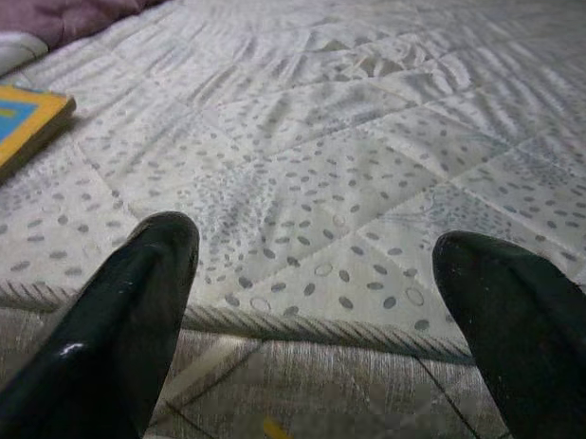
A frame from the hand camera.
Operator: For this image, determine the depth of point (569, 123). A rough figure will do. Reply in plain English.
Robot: Depth: 0.38 meters.
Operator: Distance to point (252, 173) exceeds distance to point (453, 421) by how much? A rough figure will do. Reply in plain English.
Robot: It's 0.10 meters deeper.
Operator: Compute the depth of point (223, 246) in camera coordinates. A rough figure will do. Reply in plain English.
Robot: Around 0.22 meters.
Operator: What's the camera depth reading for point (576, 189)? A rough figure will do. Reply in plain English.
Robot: Estimated at 0.29 meters.
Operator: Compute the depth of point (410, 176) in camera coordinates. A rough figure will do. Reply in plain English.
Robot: Somewhere near 0.28 meters.
